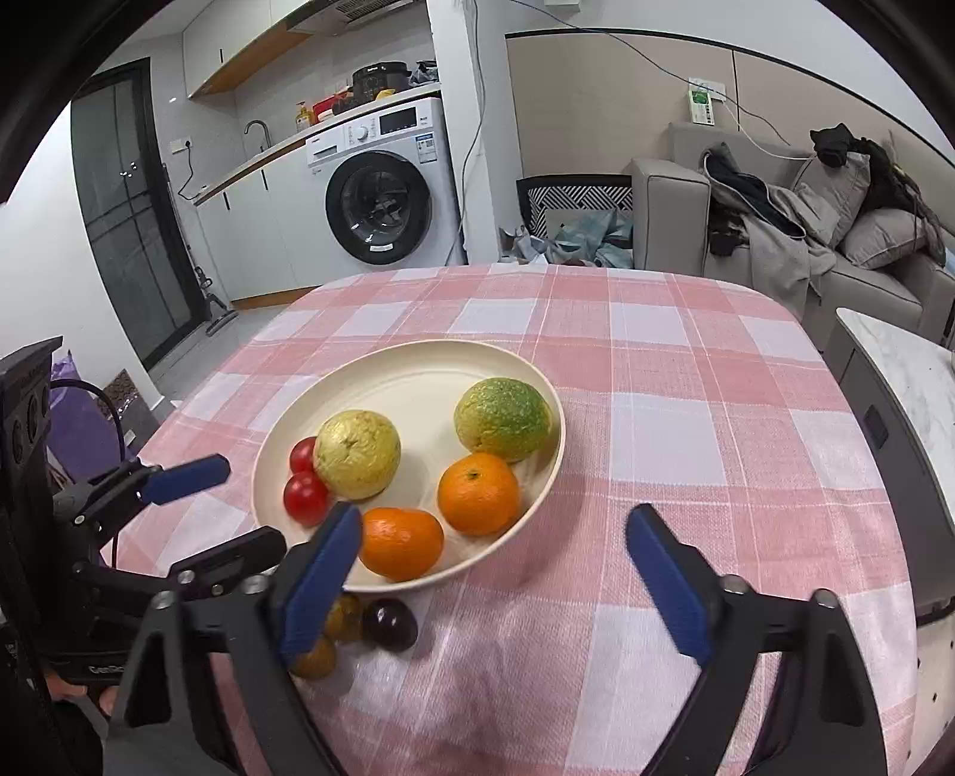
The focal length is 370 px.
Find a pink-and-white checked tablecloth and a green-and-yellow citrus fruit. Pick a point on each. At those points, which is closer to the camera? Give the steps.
Pink-and-white checked tablecloth: at (687, 430), depth ≈ 21.6 cm
Green-and-yellow citrus fruit: at (503, 419), depth ≈ 18.3 cm
Compare the depths: 18.3 < 21.6
Answer: green-and-yellow citrus fruit
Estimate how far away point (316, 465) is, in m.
0.180
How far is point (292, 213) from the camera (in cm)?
138.0
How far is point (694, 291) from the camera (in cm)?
36.3
